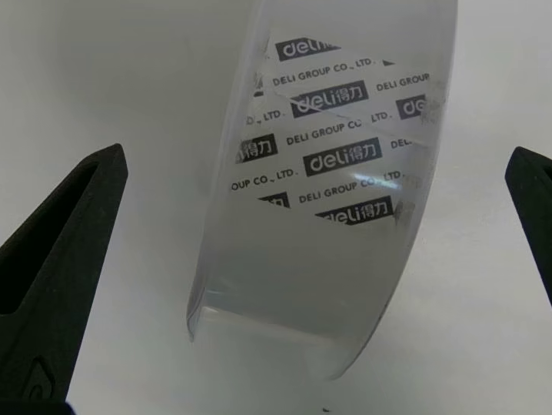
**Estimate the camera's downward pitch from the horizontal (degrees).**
75 deg

